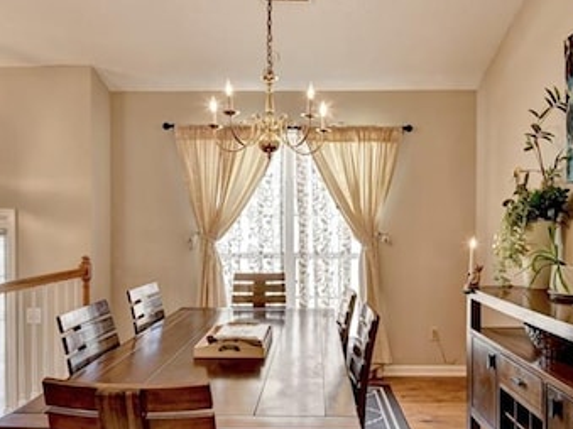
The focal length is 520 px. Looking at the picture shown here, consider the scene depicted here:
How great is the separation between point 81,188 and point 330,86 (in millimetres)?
2294

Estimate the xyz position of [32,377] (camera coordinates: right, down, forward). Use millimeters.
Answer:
(-1960, 1279, 4183)

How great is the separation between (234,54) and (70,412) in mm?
3568

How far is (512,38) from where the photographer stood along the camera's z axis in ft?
12.6

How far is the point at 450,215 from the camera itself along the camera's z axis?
466 centimetres

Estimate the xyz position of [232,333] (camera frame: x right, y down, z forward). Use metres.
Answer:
(-0.24, 0.54, 2.36)

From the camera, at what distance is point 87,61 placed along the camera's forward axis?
14.7 ft

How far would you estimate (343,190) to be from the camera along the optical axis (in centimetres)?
470

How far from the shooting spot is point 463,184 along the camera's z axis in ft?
15.3

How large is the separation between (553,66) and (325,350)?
7.48ft

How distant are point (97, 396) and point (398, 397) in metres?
3.35

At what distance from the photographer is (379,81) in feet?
15.2

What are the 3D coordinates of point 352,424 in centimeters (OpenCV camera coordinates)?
(19, 61, 147)

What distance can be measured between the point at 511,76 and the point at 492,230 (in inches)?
48.8

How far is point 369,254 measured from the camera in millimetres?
4613

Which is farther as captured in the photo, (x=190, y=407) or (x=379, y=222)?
(x=379, y=222)

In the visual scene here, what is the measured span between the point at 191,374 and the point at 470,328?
6.32 feet

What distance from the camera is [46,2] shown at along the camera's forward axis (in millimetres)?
3811

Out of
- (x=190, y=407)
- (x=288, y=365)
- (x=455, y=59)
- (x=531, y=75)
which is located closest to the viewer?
(x=190, y=407)

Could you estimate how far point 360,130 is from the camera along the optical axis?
15.3 feet

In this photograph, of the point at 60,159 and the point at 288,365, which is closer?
the point at 288,365

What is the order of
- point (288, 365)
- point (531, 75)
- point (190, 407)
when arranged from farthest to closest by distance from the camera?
point (531, 75) → point (288, 365) → point (190, 407)

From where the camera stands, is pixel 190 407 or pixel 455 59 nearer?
pixel 190 407
